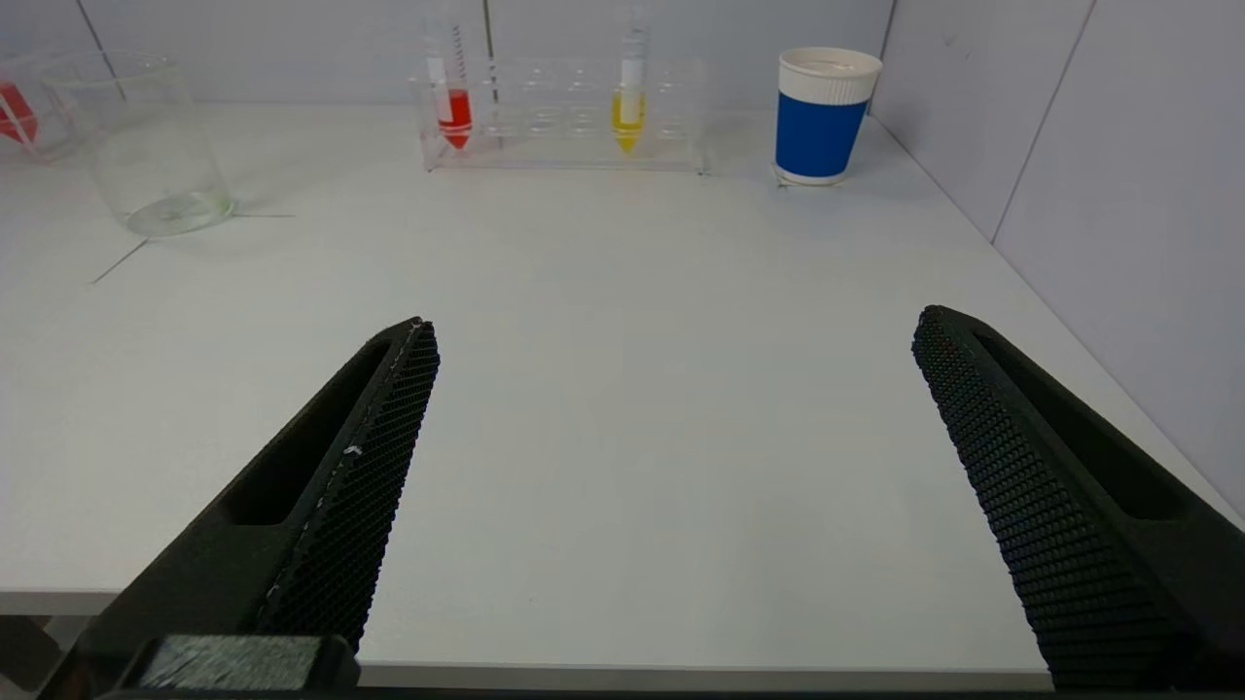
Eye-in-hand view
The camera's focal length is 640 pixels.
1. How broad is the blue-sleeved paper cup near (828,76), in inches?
About 2.5 inches.
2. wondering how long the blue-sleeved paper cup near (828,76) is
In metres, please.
Somewhere around 0.109 metres.
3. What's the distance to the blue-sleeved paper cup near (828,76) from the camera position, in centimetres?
It's roughly 45.6 centimetres from the lens.
